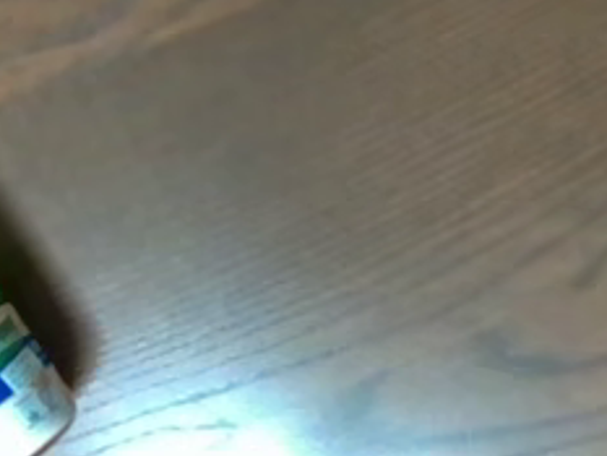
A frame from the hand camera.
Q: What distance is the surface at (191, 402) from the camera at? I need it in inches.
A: 16 inches
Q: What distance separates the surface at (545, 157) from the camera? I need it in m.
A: 0.39 metres
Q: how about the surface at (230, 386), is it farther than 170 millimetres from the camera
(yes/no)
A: Yes
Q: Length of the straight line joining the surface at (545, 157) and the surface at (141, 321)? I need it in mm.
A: 203 millimetres
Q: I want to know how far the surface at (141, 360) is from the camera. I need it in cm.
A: 40 centimetres
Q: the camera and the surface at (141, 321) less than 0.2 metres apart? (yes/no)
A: No
